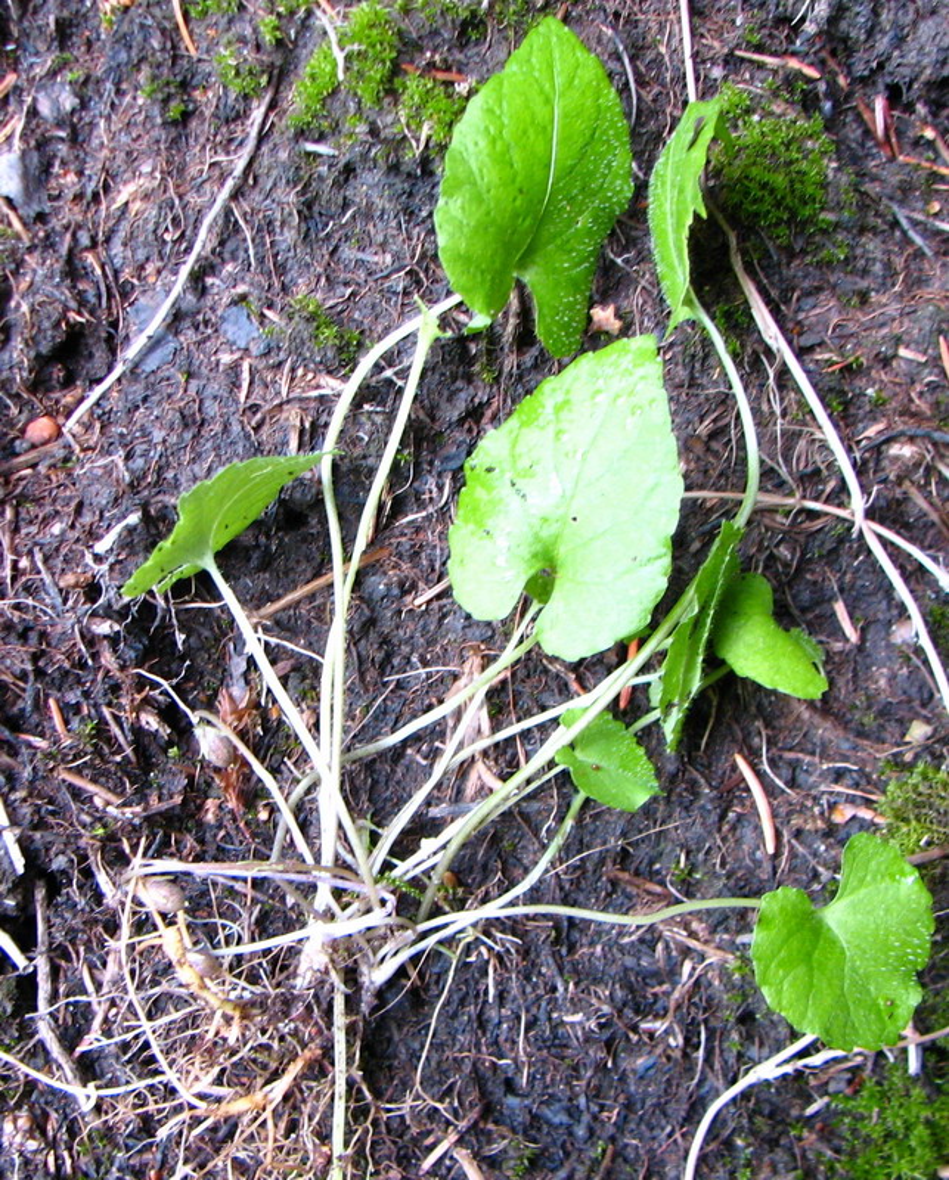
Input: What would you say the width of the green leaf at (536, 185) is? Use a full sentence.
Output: To grasp the green leaf at (536, 185), the gripper must open about 3.4cm.
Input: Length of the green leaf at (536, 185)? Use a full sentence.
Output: Taking its longest dimension, the green leaf at (536, 185) measures about 6.0cm.
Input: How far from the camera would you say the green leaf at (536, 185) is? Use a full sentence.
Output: Looking through the camera, the green leaf at (536, 185) is about 23.9cm away.
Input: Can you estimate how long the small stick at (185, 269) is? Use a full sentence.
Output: The longest side of the small stick at (185, 269) is approximately 8.6cm.
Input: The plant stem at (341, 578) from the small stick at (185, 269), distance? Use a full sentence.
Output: A straight line from the plant stem at (341, 578) to the small stick at (185, 269) would be 7.7cm long.
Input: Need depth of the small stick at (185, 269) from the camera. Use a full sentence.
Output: The camera sees the small stick at (185, 269) at a depth of 27.1cm.
